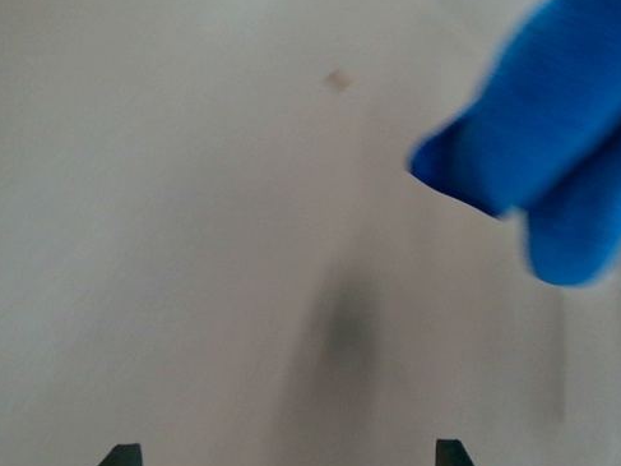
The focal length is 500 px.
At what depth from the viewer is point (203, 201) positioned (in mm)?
426

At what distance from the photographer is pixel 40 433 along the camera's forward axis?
295 mm

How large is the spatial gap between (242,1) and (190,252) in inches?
12.40

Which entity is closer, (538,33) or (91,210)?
(538,33)

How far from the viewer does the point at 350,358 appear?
0.436m

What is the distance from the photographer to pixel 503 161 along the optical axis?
0.904ft

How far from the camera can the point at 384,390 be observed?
440 mm

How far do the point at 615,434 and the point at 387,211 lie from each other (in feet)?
1.350

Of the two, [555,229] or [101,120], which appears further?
[101,120]

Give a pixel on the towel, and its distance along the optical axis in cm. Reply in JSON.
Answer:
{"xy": [587, 157], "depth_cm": 27.2}

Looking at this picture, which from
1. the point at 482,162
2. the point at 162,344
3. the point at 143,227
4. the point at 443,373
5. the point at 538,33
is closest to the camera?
the point at 538,33

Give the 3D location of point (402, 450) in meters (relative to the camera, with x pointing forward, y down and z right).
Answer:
(0.423, 0.192, 0.081)

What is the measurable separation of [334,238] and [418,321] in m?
0.122

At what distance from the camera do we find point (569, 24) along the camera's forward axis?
236 mm

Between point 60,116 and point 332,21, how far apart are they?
37.3 centimetres

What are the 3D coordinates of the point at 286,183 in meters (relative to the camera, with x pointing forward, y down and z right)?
(0.483, -0.047, -0.023)

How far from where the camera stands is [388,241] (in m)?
0.524

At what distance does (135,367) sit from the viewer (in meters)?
0.340
